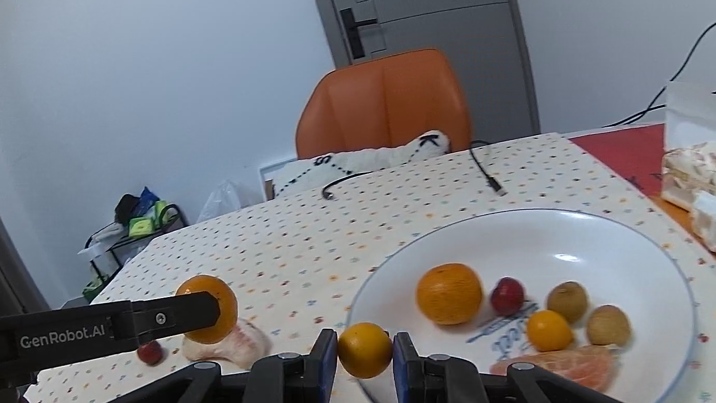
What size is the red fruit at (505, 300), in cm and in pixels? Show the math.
Actual size ≈ 2.5 cm
Edge pixels: (496, 314), (519, 281)
Size in the image = √((519 - 496)² + (314 - 281)²) = 40 px
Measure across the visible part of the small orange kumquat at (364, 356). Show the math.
Actual size ≈ 2.0 cm
Edge pixels: (364, 322), (364, 378)
Size in the image = 378 - 322 = 56 px
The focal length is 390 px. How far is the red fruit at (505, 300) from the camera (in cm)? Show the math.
Depth = focal length × actual size / size in the image = 390 × 2.5 / 40 = 24.4 cm
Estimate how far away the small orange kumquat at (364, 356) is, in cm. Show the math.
Depth = focal length × actual size / size in the image = 390 × 2.0 / 56 = 13.9 cm
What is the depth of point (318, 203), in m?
0.537
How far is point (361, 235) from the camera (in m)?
0.412
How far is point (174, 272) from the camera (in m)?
0.468
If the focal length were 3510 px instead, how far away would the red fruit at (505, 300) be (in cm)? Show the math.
Depth = focal length × actual size / size in the image = 3510 × 2.5 / 40 = 219.4 cm
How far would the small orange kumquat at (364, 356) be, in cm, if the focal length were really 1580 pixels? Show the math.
Depth = focal length × actual size / size in the image = 1580 × 2.0 / 56 = 56.4 cm
